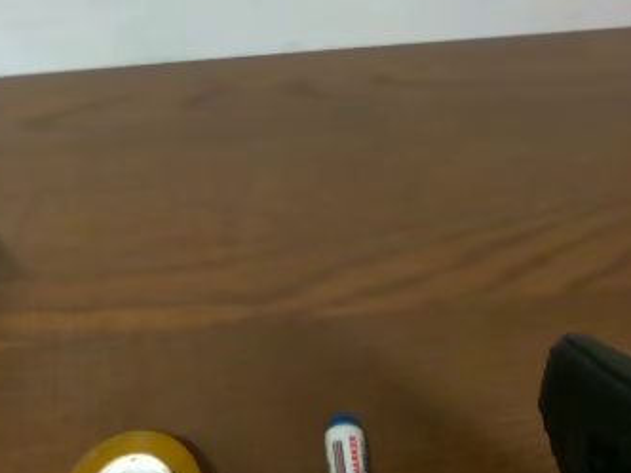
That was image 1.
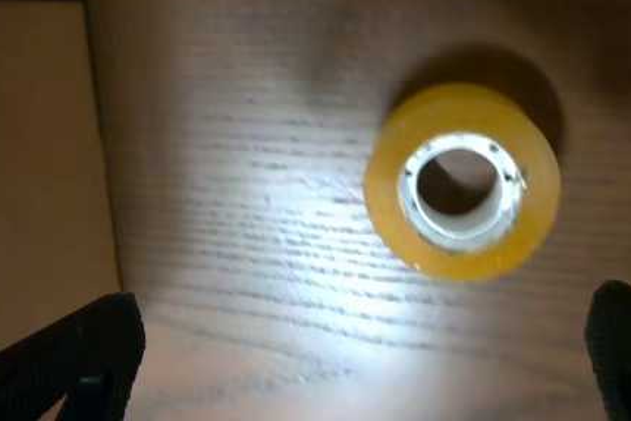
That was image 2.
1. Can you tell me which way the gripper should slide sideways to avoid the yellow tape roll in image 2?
Left.
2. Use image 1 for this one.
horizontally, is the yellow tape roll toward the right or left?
Left.
